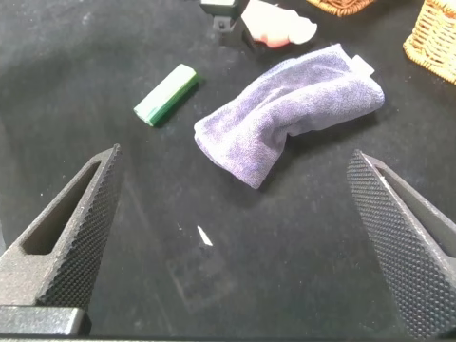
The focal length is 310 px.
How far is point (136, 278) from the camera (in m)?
0.279
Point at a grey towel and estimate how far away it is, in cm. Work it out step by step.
Pixel: (313, 94)
Endpoints: (214, 161), (354, 69)
Span in the image = √((354 − 214)² + (161 − 69)²) = 168 px
Real span ≈ 15.9 cm
Depth = focal length × real span ÷ span in the image = 310 × 15.9 ÷ 168 = 29.3 cm
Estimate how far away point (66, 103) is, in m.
0.413
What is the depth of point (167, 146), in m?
0.339
